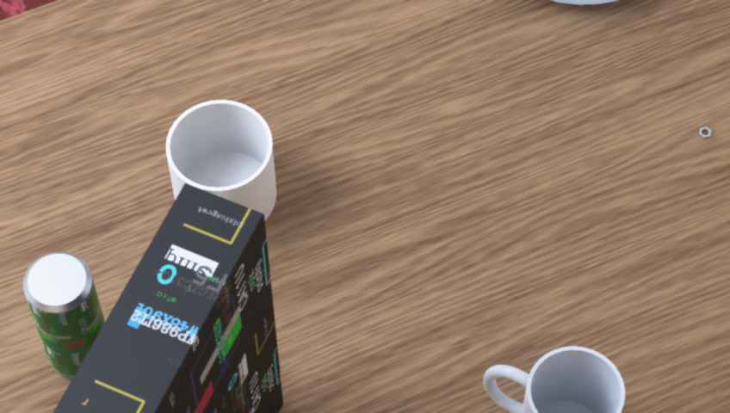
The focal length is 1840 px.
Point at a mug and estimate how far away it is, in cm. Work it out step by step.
Location: (562, 384)
Endpoints: (484, 379), (621, 379)
Apparent size = 621 - 484 = 137 px
True size ≈ 11.0 cm
Depth = focal length × true size / apparent size = 1840 × 11.0 / 137 = 147.7 cm
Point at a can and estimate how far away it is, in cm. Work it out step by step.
Location: (64, 309)
Endpoints: (36, 324), (99, 302)
Apparent size = √((99 - 36)² + (324 - 302)²) = 67 px
True size ≈ 5.1 cm
Depth = focal length × true size / apparent size = 1840 × 5.1 / 67 = 140.1 cm
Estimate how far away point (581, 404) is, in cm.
150.4
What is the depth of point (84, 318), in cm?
143.3
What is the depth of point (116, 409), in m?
1.162
